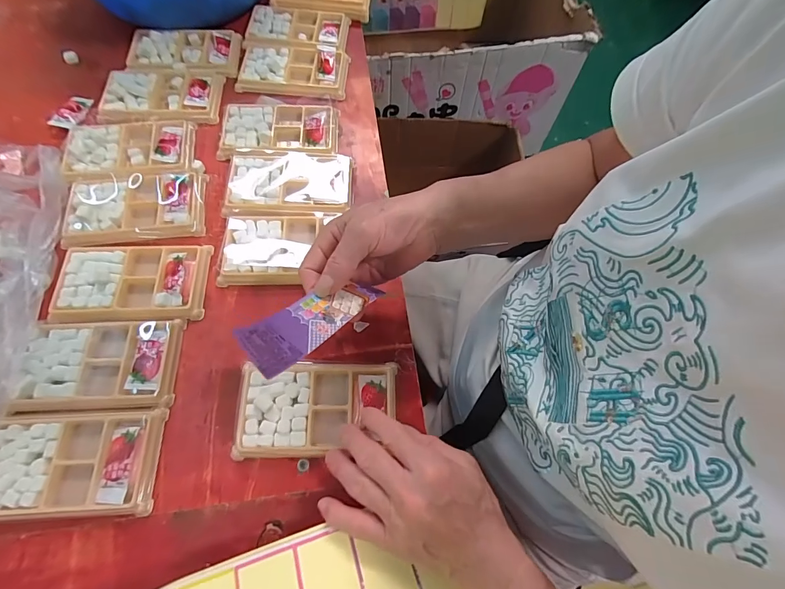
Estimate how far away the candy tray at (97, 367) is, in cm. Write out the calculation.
Edges: (22, 369), (177, 363)
True size ~ 13.9 cm
Size in pixels = sqrt((177 - 22)**2 + (369 - 363)**2) = 155 px
Focal length ~ 380 px
Distance from the camera = focal length * true size / size in pixels = 380 * 13.9 / 155 = 34.1 cm
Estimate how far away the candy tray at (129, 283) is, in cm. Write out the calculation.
Edges: (55, 287), (206, 283)
True size ~ 14.7 cm
Size in pixels = sqrt((206 - 55)**2 + (287 - 283)**2) = 151 px
Distance from the camera = focal length * true size / size in pixels = 380 * 14.7 / 151 = 37.0 cm
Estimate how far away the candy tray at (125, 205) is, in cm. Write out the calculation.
Edges: (64, 216), (204, 204)
True size ~ 14.9 cm
Size in pixels = sqrt((204 - 64)**2 + (216 - 204)**2) = 141 px
Distance from the camera = focal length * true size / size in pixels = 380 * 14.9 / 141 = 40.2 cm
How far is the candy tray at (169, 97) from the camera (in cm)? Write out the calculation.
Edges: (100, 97), (221, 97)
True size ~ 14.6 cm
Size in pixels = 221 - 100 = 121 px
Distance from the camera = focal length * true size / size in pixels = 380 * 14.6 / 121 = 45.9 cm
